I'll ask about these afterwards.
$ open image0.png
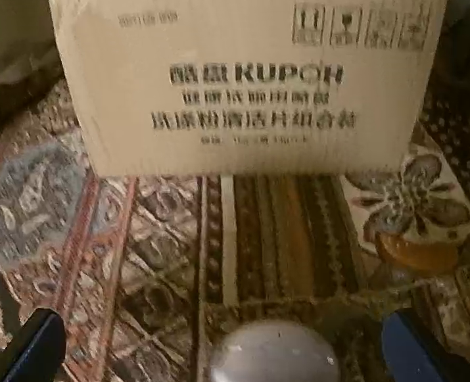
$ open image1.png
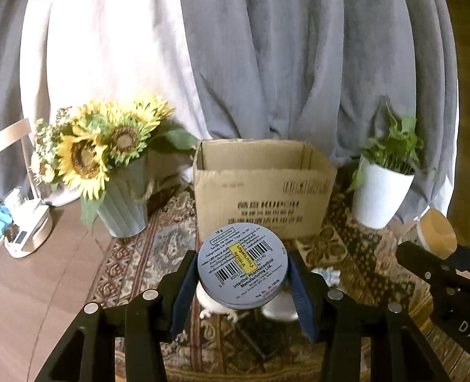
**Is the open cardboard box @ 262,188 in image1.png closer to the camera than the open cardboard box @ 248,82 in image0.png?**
no

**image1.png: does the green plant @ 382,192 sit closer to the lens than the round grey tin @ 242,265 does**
no

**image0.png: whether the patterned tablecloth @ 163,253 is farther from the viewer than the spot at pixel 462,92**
no

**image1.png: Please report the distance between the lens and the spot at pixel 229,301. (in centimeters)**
8.6

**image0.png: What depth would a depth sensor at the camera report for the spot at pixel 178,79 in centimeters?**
22.9

